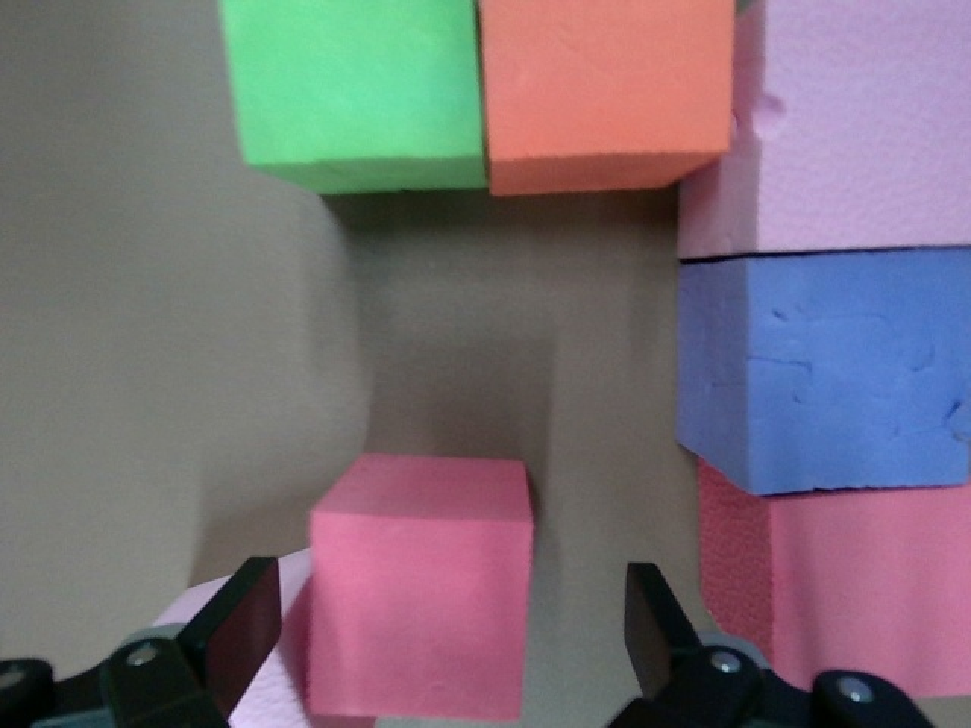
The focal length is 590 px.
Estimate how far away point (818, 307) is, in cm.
14.7
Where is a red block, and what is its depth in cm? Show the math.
Pixel: (421, 584)
Opposite edges: (307, 583), (528, 593)
Apparent size = √((528 − 307)² + (593 − 583)²) = 221 px
Actual size ≈ 5.9 cm
Depth = focal length × actual size ÷ apparent size = 590 × 5.9 ÷ 221 = 15.8 cm
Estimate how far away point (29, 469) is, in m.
0.215
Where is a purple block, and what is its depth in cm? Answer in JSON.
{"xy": [873, 144], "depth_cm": 13.9}
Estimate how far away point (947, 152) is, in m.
0.139
